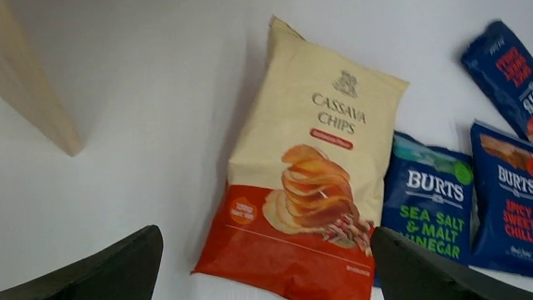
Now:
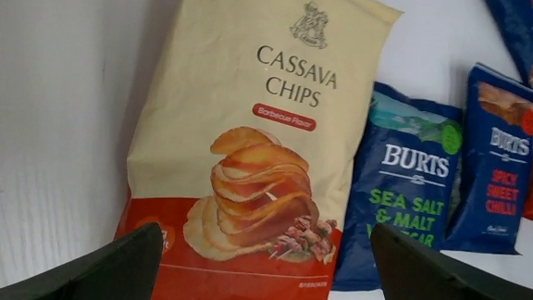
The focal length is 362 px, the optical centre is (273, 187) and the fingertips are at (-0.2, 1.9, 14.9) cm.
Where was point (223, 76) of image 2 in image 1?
[291, 111]
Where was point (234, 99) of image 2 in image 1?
[298, 125]
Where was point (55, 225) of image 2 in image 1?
[178, 207]
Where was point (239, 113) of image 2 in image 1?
[301, 134]
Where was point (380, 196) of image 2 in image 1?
[408, 211]
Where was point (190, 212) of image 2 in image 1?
[267, 197]
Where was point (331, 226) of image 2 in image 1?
[370, 225]
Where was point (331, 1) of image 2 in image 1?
[359, 71]
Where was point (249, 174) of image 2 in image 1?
[307, 178]
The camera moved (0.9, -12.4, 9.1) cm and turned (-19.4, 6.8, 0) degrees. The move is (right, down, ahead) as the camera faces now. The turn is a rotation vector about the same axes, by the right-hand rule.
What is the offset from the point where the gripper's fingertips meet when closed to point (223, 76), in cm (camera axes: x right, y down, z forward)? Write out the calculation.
Same point in image 1: (291, 111)
Lens distortion: small
With the camera's turn undone = (291, 111) rotated by (19.4, -6.8, 0) degrees = (247, -33)
Disparity in y = -33 - 76 = -109 px
Pixels from centre = -33 - 187 = -220 px
Depth = (focal length · move down - pixels from centre · move ahead) / disparity = (362 · (-12.4) - (-220) · 9.1) / (-109) = (-4488.8 - (-2002)) / (-109) = -2486.8 / (-109) = 22.8 cm
Right of the camera = (x - centre x) · depth / focal length = (223 - 273) · 22.8 / 362 = -3.1 cm
Down from the camera = (y - centre y) · depth / focal length = (76 - 187) · 22.8 / 362 = -7.0 cm
Offset = (right, down, depth) - fingertips = (-3.1, -7.0, 22.8) - (-0.2, 1.9, 14.9) = (-2.9, -8.9, 7.9) cm
Between the fingers? no
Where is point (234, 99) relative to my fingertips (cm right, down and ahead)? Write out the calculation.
Same point in image 1: (298, 125)
Lens distortion: small
With the camera's turn undone = (298, 125) rotated by (19.4, -6.8, 0) degrees = (255, -15)
Disparity in y = -15 - 99 = -114 px
Pixels from centre = -15 - 187 = -202 px
Depth = (focal length · move down - pixels from centre · move ahead) / disparity = (362 · (-12.4) - (-202) · 9.1) / (-114) = (-4488.8 - (-1838.2)) / (-114) = -2650.6 / (-114) = 23.3 cm
Right of the camera = (x - centre x) · depth / focal length = (234 - 273) · 23.3 / 362 = -2.5 cm
Down from the camera = (y - centre y) · depth / focal length = (99 - 187) · 23.3 / 362 = -5.7 cm
Offset = (right, down, depth) - fingertips = (-2.5, -5.7, 23.3) - (-0.2, 1.9, 14.9) = (-2.3, -7.6, 8.4) cm
Between the fingers? no
